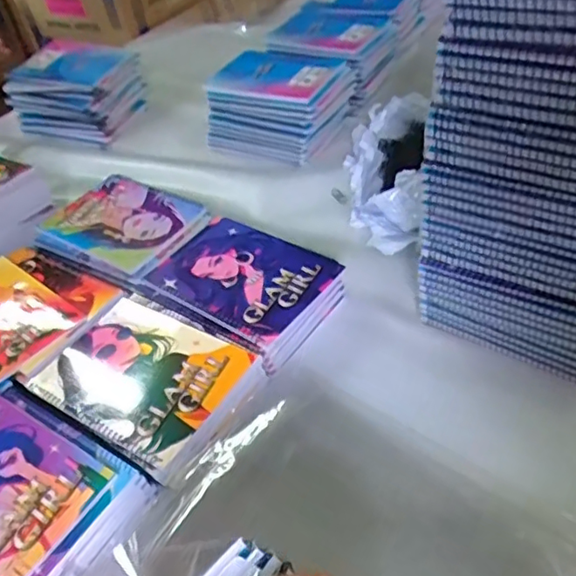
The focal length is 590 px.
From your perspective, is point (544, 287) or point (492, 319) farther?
point (492, 319)

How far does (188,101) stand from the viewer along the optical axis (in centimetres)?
117.1

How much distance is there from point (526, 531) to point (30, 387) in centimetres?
49.4

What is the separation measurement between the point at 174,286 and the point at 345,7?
2.433 ft

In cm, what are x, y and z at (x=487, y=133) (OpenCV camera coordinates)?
(16.0, -12.4, 47.3)

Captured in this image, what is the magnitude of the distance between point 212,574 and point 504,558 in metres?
0.291

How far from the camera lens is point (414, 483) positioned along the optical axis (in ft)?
1.800

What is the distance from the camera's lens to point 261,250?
0.723 meters

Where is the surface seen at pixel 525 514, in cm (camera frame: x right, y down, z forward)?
(20.5, 19.5, 50.7)

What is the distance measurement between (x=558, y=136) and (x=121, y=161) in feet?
2.623

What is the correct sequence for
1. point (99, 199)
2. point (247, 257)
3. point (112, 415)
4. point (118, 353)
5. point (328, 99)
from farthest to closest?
point (328, 99)
point (99, 199)
point (247, 257)
point (118, 353)
point (112, 415)

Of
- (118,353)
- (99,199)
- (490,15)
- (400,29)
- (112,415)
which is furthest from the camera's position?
(400,29)

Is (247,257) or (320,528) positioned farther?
(247,257)

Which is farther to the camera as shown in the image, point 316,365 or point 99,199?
point 99,199

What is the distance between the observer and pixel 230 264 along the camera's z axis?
714 millimetres

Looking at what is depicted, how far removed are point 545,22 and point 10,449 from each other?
0.566 metres

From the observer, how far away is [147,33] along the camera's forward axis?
147.1 cm

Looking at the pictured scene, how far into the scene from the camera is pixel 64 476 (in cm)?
52.6

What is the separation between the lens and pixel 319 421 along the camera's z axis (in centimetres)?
61.6

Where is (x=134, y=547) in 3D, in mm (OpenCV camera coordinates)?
(-137, 233, 527)

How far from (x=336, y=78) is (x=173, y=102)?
1.318ft

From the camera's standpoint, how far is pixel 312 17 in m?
1.130

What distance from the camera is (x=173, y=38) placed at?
1.454 metres
